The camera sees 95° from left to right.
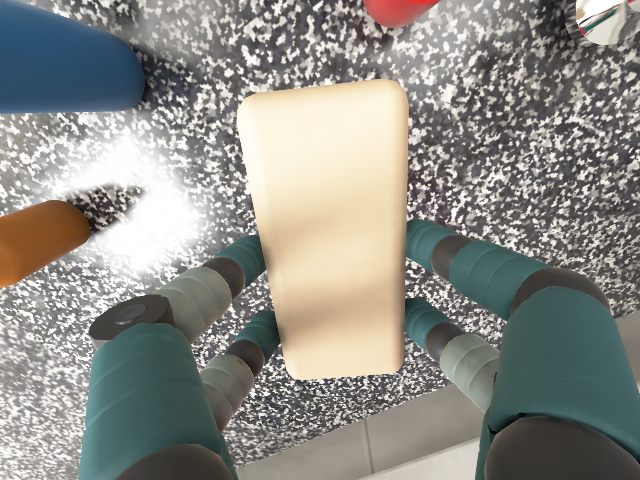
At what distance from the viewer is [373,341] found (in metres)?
0.122

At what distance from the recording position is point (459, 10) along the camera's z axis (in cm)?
26.2

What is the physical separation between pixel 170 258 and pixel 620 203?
0.530 metres

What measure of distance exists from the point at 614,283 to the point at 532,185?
0.193m

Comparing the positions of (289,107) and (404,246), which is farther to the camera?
(404,246)

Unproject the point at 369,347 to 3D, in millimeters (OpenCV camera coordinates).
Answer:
(21, 45, 123)

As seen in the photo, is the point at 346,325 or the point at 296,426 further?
the point at 296,426

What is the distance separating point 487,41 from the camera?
27.2 centimetres

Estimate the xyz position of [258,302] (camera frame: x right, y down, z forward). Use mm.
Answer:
(-81, 82, 389)

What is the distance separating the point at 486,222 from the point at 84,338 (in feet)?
1.804

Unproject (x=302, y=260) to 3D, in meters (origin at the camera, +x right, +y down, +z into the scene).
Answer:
(-0.006, 0.007, 0.106)

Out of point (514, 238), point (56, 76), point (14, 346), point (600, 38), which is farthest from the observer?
point (14, 346)

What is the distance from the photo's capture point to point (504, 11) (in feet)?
0.861

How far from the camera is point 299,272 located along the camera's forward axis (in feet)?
0.356

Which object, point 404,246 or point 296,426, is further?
point 296,426

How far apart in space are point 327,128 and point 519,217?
343 mm

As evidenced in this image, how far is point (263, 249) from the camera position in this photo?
108mm

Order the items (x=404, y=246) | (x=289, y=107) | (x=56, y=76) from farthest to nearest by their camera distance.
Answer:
1. (x=56, y=76)
2. (x=404, y=246)
3. (x=289, y=107)

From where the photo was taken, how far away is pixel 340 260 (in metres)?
0.106

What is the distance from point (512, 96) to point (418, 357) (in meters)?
0.346

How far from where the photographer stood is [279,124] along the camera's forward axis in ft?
0.288

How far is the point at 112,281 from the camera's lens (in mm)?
374

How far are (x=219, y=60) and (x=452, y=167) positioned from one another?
257 millimetres
